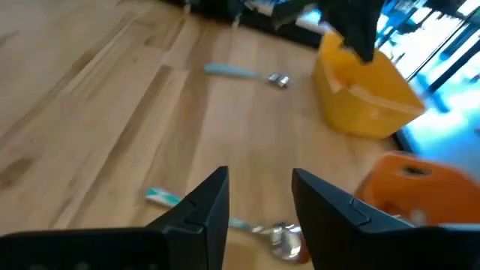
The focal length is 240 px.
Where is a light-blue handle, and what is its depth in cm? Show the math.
Location: (212, 68)
Edge pixels: (204, 67), (256, 73)
Apparent size = sqrt((256 - 204)^2 + (73 - 67)^2) = 52 px
Actual size: about 9.5 cm
Distance = focal length * actual size / apparent size = 240 * 9.5 / 52 = 43.8 cm
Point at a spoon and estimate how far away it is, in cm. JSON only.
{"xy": [283, 235], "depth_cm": 25.2}
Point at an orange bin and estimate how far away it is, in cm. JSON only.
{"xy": [421, 190], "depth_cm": 29.8}
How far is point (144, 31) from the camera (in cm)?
42.6
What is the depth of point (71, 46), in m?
0.348
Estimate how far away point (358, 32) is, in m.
0.281
